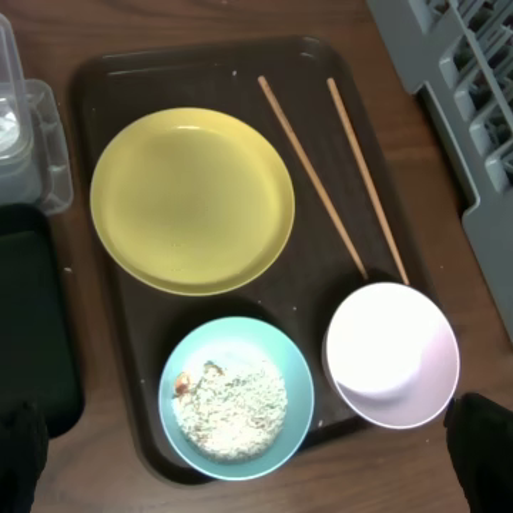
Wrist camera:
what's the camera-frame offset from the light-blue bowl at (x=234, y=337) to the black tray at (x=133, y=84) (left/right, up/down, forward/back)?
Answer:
10.4 cm left, 24.1 cm up, 7.6 cm forward
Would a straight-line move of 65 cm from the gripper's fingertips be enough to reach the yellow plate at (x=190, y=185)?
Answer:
yes
